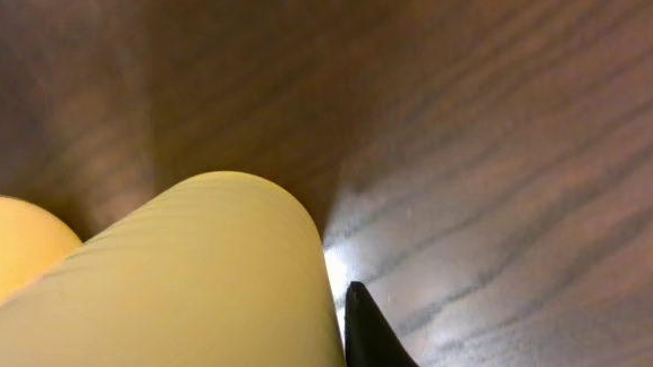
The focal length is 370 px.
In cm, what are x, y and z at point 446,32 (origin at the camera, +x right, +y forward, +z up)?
(3.4, 10.2, 4.2)

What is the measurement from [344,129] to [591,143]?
0.248 ft

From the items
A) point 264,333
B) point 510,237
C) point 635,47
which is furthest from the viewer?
point 510,237

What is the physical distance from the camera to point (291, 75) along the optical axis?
10.7 cm

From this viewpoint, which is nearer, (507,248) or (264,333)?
(264,333)

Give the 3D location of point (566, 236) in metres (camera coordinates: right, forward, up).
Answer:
(0.080, 0.122, -0.018)

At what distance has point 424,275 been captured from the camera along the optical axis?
129 millimetres

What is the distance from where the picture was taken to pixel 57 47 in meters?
0.107

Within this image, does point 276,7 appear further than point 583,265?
No

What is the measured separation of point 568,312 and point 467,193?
2.47 inches

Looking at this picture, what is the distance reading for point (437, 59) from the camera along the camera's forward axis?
0.342 ft

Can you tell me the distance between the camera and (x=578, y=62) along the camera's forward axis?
103 mm

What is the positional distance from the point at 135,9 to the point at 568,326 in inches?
7.04

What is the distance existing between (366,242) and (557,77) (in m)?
0.076

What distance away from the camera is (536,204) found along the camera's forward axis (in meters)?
0.118

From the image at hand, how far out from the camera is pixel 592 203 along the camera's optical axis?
0.385 ft

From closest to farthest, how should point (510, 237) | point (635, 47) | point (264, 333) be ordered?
point (264, 333) → point (635, 47) → point (510, 237)

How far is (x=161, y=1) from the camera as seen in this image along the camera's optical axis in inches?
4.01

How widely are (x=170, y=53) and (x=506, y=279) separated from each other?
0.433 feet

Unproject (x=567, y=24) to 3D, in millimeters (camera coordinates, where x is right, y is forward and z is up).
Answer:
(67, 99, 44)

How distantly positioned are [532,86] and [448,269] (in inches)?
2.55

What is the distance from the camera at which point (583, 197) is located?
0.117 metres

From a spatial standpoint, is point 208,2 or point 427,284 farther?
point 427,284
